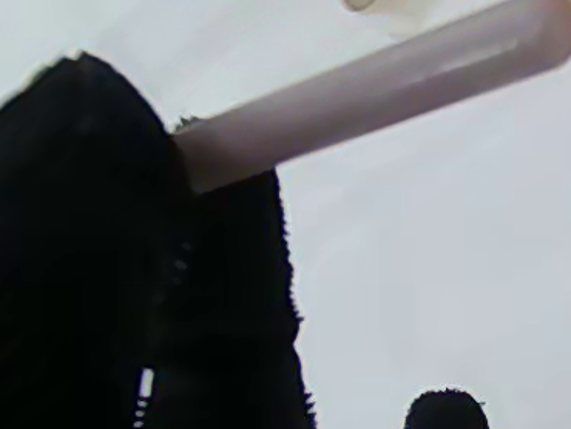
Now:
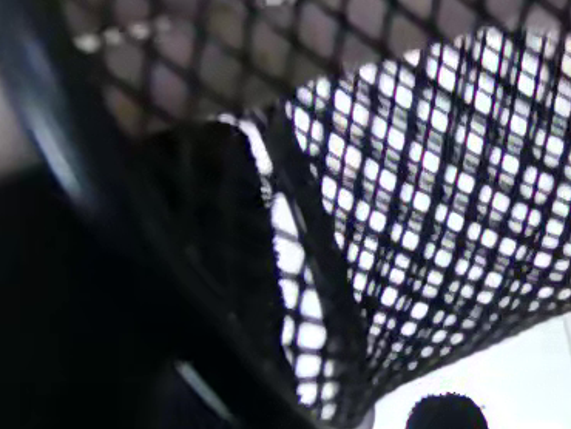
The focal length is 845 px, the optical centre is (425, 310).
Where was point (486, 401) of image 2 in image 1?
out of view
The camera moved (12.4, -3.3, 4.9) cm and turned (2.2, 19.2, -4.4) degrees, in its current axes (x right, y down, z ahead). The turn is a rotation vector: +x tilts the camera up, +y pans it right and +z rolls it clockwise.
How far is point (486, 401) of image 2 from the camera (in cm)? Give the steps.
In image 1: out of view, so can't triangulate
Depth by eye ≈ 44.3 cm
